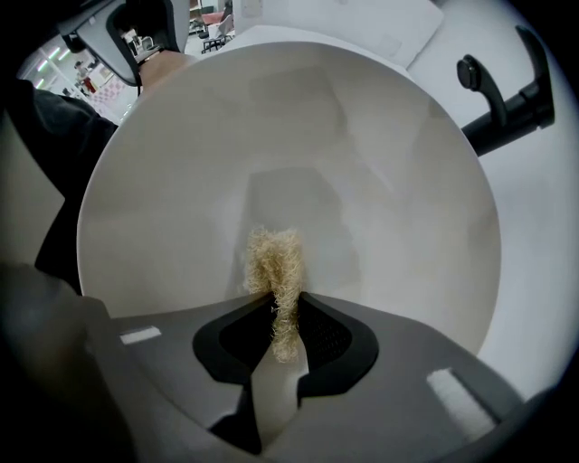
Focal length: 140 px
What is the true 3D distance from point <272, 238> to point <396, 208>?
approx. 117 mm
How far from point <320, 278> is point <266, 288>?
approx. 46 mm
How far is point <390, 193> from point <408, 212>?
approx. 27 mm
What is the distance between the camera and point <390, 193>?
approx. 111 mm
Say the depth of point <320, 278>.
approx. 108 mm
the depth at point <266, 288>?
approx. 106 mm
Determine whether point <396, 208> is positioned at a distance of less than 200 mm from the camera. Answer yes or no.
yes
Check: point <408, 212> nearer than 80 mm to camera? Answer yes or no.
no
